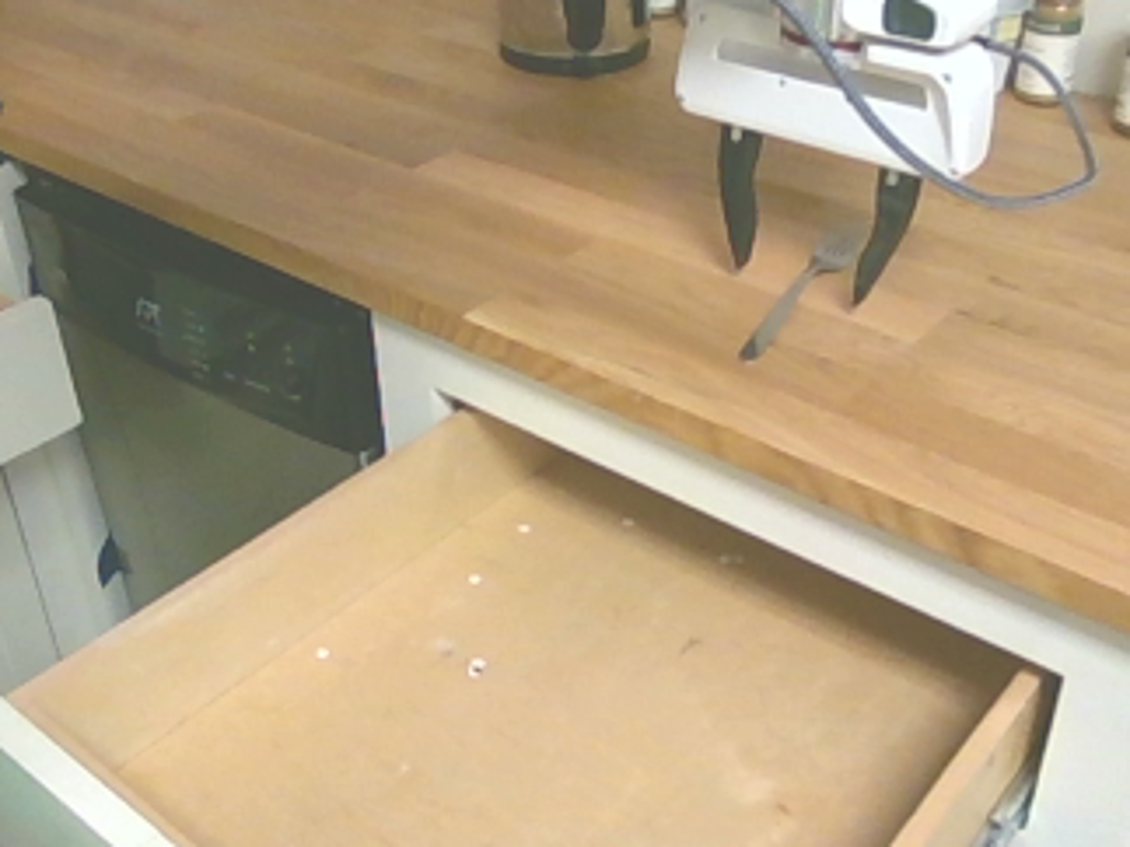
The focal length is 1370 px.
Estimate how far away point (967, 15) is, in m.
0.73
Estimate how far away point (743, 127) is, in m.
0.85
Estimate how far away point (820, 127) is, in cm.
81.3
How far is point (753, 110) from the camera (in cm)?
83.7
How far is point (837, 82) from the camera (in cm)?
79.7
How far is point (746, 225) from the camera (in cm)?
88.3
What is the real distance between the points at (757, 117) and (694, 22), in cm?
7.0
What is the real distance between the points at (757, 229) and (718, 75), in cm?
10.8
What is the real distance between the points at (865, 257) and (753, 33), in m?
0.15
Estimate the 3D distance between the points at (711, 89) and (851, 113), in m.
0.10
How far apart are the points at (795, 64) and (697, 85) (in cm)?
7.1
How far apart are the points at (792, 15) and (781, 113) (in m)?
0.07
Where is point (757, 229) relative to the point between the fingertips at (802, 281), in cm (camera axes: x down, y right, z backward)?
-3.5, -2.8, -1.1
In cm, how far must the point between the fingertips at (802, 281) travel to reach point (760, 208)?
5.5
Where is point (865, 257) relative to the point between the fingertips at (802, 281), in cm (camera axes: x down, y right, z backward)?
-1.1, 3.0, 4.9
